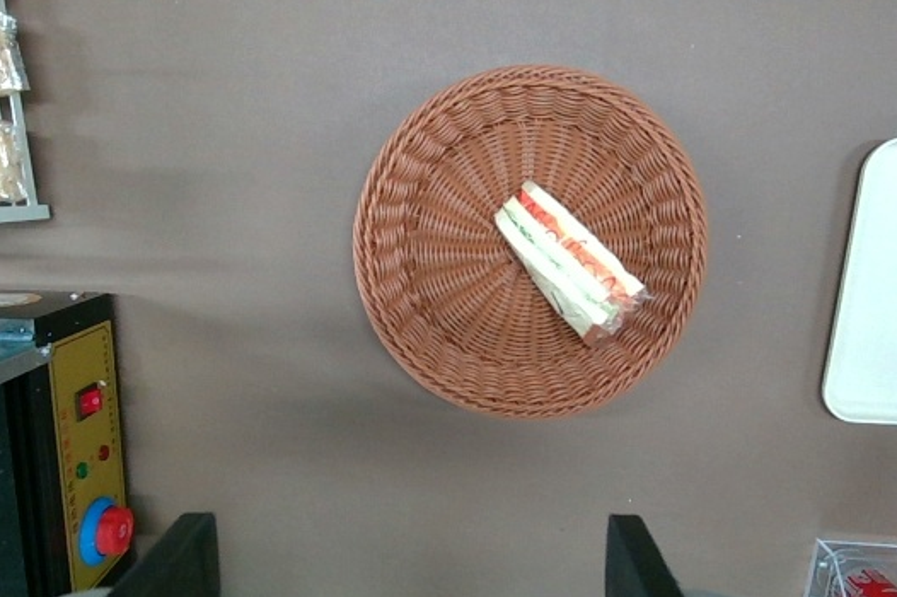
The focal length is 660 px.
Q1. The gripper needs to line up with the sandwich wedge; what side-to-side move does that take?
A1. 9.4 cm to the right

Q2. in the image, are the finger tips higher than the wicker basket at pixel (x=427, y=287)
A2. no

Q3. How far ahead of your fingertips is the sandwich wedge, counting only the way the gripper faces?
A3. roughly 35.8 cm

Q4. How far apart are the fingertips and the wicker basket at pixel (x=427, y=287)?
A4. roughly 43.9 cm

